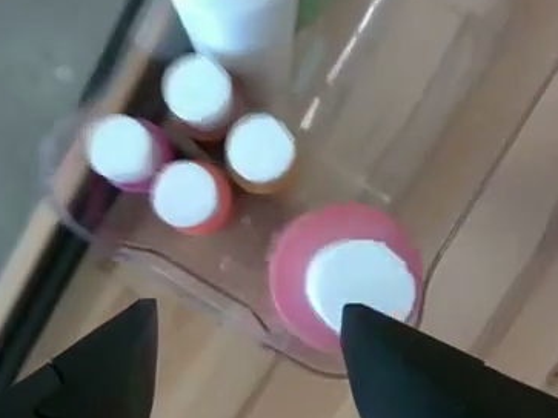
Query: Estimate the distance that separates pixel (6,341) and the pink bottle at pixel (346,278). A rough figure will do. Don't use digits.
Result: two hundred fifty-two millimetres
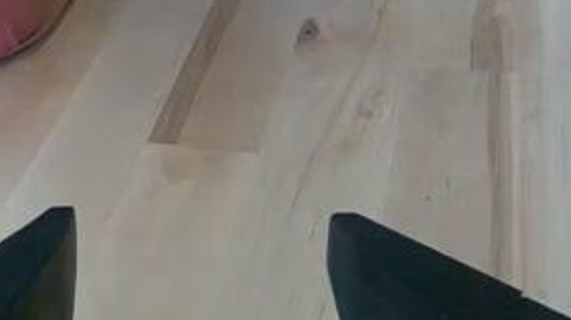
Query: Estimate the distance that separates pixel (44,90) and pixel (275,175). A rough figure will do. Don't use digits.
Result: one hundred seventeen millimetres
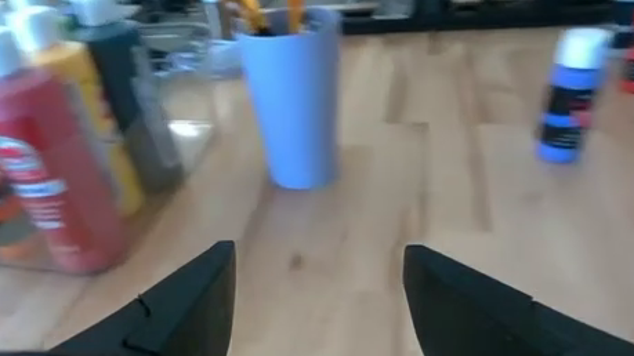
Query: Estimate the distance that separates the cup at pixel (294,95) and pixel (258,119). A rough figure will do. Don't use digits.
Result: forty-one millimetres
